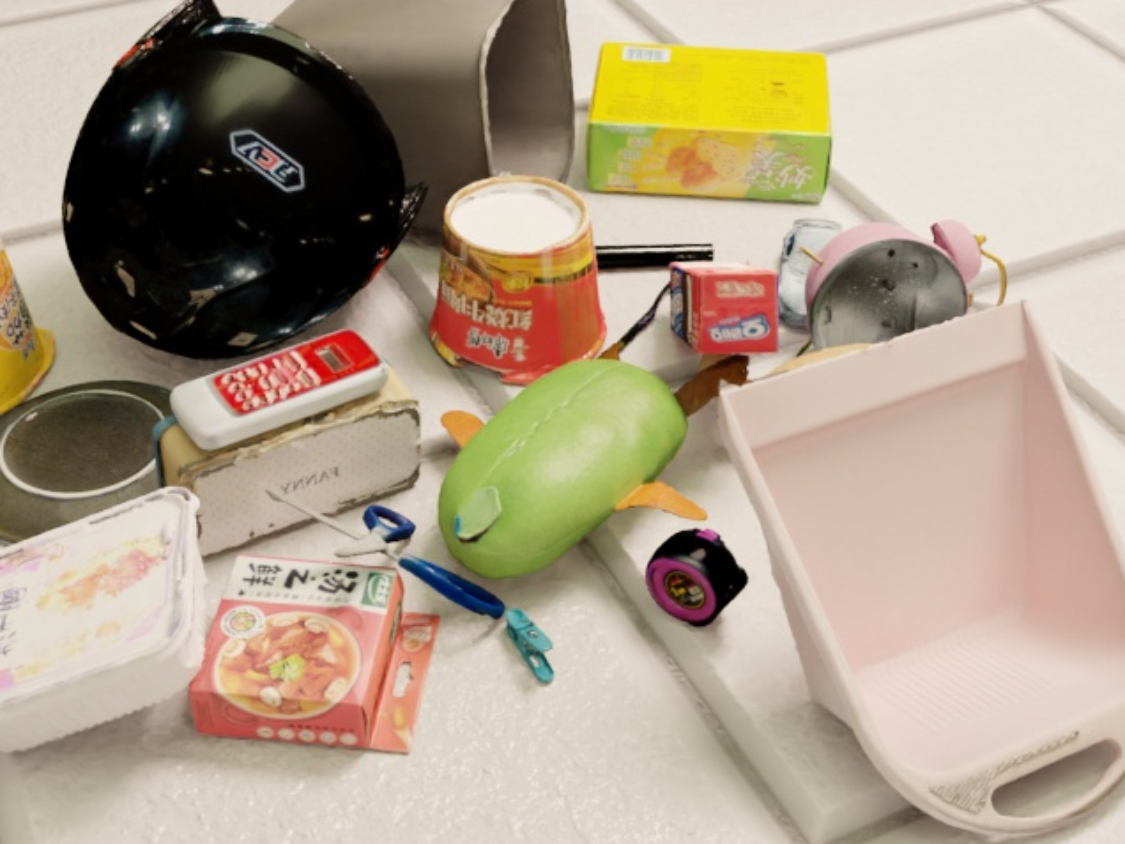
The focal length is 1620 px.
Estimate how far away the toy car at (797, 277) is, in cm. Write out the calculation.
Opposite edges: (818, 217), (781, 325)
Real span across the view ≈ 9.1 cm
Span in the image = √((818 - 781)² + (325 - 217)²) = 114 px
Depth = focal length · real span / span in the image = 1620 · 9.1 / 114 = 129.3 cm
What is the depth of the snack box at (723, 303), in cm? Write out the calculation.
Opposite edges: (669, 307), (777, 307)
Real span across the view ≈ 7.7 cm
Span in the image = 777 - 669 = 108 px
Depth = focal length · real span / span in the image = 1620 · 7.7 / 108 = 115.5 cm
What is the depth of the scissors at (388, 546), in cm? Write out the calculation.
Opposite edges: (270, 498), (497, 597)
Real span across the view ≈ 15.3 cm
Span in the image = √((497 - 270)² + (597 - 498)²) = 248 px
Depth = focal length · real span / span in the image = 1620 · 15.3 / 248 = 99.9 cm
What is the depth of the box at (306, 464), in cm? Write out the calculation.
Opposite edges: (165, 484), (420, 423)
Real span across the view ≈ 17.3 cm
Span in the image = √((420 - 165)² + (484 - 423)²) = 262 px
Depth = focal length · real span / span in the image = 1620 · 17.3 / 262 = 107.0 cm
